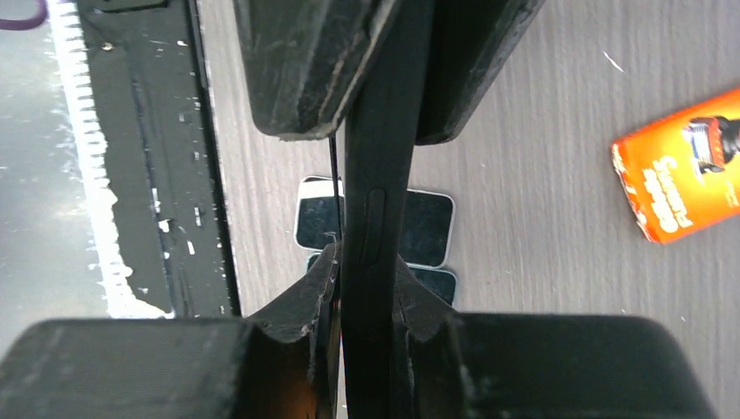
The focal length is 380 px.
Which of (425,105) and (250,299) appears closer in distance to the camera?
(425,105)

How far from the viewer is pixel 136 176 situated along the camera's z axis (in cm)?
36.9

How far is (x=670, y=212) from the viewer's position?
13.03 inches

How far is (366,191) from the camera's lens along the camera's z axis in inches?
2.76

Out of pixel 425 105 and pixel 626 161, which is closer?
pixel 425 105

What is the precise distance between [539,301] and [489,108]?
193 millimetres

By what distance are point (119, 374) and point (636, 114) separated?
421mm

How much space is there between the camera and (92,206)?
37.4 cm

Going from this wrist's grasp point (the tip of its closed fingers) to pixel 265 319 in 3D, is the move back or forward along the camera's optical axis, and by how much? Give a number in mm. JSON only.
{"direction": "back", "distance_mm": 71}

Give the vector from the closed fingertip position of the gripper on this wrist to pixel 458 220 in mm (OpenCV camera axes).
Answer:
(86, -8, 214)

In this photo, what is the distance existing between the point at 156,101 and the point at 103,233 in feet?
0.473

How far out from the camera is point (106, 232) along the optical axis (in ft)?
1.238

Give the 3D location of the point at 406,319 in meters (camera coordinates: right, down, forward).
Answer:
(0.007, 0.022, 0.078)

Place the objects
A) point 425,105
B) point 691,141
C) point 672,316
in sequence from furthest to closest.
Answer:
point 672,316 > point 691,141 > point 425,105

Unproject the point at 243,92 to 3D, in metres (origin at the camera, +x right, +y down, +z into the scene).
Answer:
(-0.123, -0.113, 0.357)

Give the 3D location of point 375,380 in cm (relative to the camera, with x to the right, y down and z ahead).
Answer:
(0.1, 4.2, 9.3)

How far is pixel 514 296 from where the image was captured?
370 mm

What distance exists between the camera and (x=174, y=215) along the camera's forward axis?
37.3 centimetres

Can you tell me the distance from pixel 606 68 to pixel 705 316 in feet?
0.849

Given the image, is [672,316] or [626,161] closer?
[626,161]

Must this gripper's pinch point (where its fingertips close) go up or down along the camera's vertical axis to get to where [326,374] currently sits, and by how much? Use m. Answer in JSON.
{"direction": "down", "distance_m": 0.017}

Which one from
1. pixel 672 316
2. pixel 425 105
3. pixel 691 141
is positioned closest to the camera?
pixel 425 105

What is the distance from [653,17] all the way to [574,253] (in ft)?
0.728

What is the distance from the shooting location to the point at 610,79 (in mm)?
340

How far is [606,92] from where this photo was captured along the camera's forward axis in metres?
0.342

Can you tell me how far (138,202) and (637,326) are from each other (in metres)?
0.424

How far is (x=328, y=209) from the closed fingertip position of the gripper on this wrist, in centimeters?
21.5
